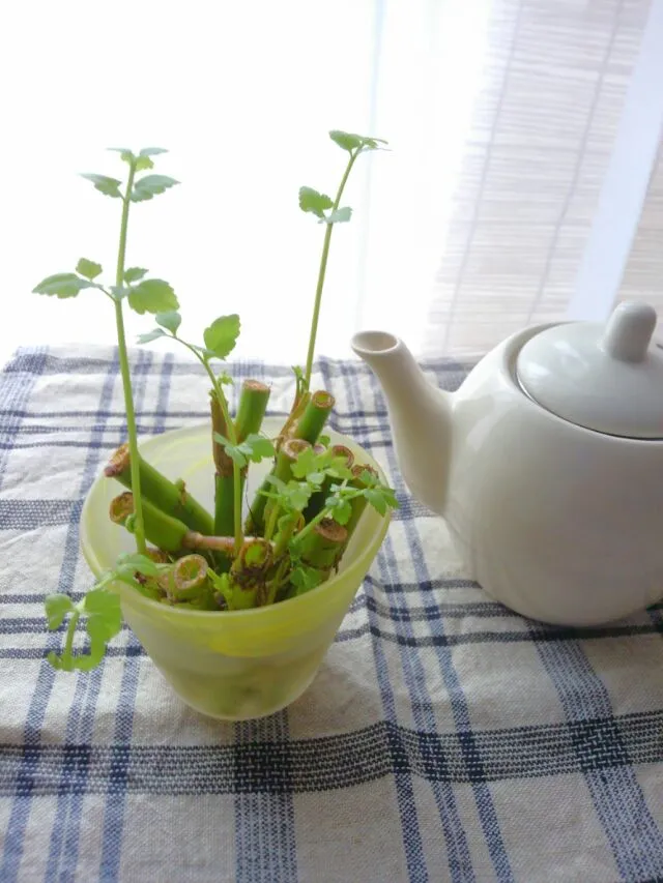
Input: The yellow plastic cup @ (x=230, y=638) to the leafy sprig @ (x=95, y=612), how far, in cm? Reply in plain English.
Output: I get 5.0cm.
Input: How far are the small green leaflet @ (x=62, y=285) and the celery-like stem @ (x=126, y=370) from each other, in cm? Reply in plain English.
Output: 3.2cm
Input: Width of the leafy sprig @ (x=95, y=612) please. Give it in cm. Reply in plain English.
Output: 1.8cm
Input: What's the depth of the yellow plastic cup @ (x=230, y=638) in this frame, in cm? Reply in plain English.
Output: The camera is 29.9cm from the yellow plastic cup @ (x=230, y=638).
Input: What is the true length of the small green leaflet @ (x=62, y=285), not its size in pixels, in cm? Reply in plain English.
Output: It's 1.5cm long.
